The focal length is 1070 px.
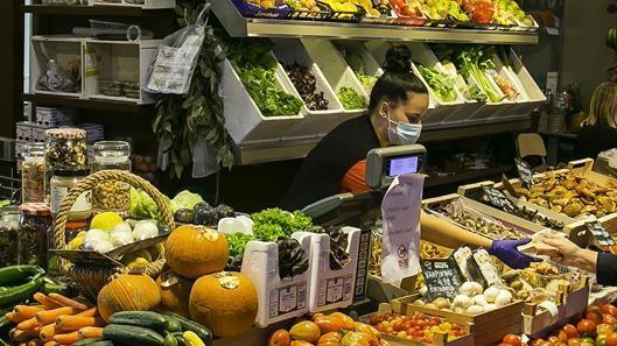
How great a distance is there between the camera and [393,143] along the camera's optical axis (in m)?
4.67

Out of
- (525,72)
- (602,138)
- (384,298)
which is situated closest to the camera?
(384,298)

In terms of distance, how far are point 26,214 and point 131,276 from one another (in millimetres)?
827

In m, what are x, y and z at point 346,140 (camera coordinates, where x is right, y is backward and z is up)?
(0.17, -4.78, 0.14)

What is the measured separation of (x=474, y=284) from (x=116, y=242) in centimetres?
149

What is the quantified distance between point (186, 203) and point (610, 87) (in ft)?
16.0

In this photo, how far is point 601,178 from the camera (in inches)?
278

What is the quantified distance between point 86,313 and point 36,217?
723 millimetres

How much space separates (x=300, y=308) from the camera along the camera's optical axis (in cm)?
351

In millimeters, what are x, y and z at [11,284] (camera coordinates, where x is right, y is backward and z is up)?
(-1033, -3636, -387)

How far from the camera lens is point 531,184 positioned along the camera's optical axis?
6.71 meters

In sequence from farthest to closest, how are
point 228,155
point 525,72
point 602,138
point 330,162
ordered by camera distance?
point 525,72 → point 602,138 → point 228,155 → point 330,162

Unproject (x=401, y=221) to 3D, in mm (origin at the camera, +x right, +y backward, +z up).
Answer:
(347, -4045, -186)

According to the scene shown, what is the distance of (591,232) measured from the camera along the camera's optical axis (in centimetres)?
529

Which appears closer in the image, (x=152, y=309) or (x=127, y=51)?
(x=152, y=309)

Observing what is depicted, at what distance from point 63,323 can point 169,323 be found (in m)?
0.40

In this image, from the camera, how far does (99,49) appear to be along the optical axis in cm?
654

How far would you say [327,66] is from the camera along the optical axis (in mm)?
7558

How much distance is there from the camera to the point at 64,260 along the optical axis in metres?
3.45

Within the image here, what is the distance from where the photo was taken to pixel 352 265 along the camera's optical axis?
370 centimetres

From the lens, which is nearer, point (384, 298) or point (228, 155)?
point (384, 298)

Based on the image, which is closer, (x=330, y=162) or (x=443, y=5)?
(x=330, y=162)

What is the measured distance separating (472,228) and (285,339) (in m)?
2.15
